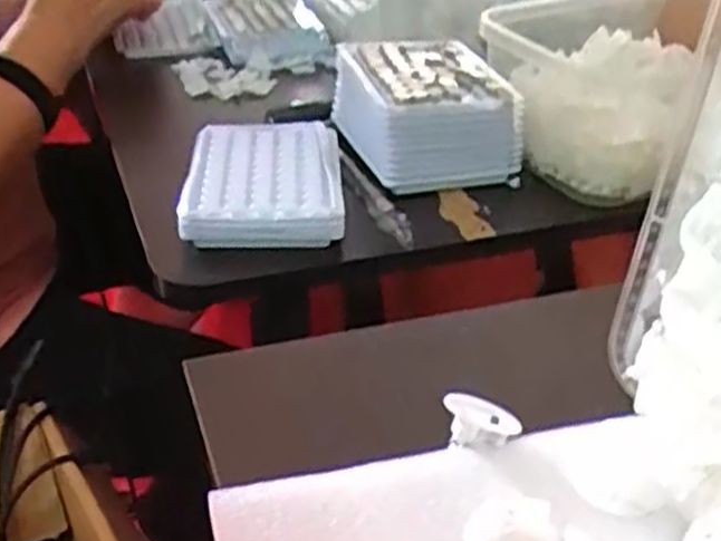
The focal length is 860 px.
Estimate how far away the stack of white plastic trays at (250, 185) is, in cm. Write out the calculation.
Opposite edges: (175, 210), (345, 210)
Real size ≈ 10.9 cm
Apparent size = 345 - 175 = 170 px
Depth = focal length · real size / apparent size = 860 · 10.9 / 170 = 55.1 cm
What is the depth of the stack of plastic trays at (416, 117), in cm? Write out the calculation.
Opposite edges: (331, 117), (522, 117)
Real size ≈ 13.3 cm
Apparent size = 522 - 331 = 191 px
Depth = focal length · real size / apparent size = 860 · 13.3 / 191 = 59.9 cm
